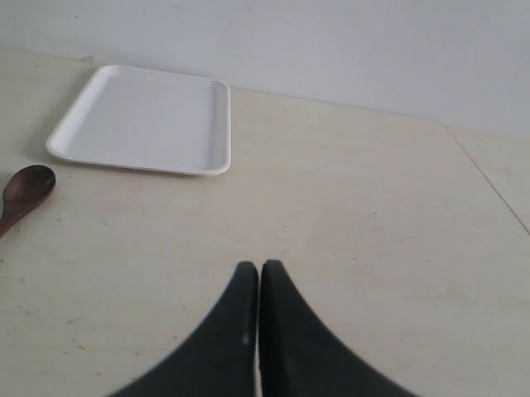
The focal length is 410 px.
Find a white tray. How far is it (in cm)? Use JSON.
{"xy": [141, 119], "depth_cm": 52.7}
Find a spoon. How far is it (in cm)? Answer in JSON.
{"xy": [30, 186], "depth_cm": 37.4}
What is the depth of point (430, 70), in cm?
64.8
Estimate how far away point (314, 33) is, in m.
0.614
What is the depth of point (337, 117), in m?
0.648
